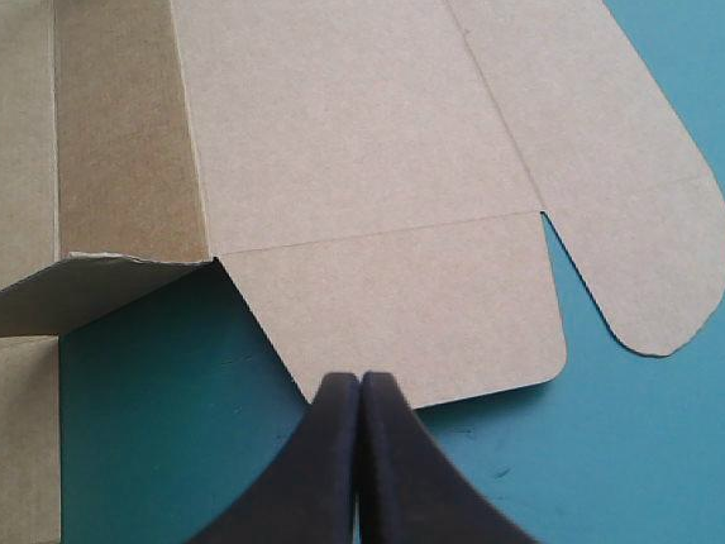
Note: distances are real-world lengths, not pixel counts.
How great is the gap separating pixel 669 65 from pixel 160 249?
33.1 cm

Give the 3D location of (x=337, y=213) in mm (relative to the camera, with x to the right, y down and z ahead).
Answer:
(-15, -34, 358)

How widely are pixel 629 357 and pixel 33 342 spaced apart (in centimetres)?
30.2

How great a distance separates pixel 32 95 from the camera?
0.403 m

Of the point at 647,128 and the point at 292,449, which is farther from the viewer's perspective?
the point at 647,128

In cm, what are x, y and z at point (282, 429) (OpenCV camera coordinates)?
(-3.8, 7.6, 30.3)

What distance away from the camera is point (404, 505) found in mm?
76

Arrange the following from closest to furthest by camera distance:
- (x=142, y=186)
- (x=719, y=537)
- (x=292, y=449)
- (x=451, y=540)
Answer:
(x=451, y=540) → (x=292, y=449) → (x=719, y=537) → (x=142, y=186)

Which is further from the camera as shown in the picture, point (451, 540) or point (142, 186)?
point (142, 186)

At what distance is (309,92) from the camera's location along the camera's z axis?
0.399 meters

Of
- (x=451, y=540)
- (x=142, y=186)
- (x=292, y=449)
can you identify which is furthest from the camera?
(x=142, y=186)

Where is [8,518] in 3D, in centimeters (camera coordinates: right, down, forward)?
(-16.0, 11.1, 28.6)

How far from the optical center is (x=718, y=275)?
0.332 m

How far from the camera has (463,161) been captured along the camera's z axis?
370mm

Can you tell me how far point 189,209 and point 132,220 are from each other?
0.034 m

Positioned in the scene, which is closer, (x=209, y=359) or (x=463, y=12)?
(x=209, y=359)

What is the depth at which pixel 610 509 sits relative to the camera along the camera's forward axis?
28.3cm

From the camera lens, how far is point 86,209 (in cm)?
35.9

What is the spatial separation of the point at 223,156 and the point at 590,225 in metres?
0.217

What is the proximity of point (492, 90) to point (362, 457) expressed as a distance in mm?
336

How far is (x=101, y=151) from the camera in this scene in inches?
14.79

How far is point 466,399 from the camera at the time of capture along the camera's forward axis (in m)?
0.306

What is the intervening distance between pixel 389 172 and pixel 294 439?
29.0cm
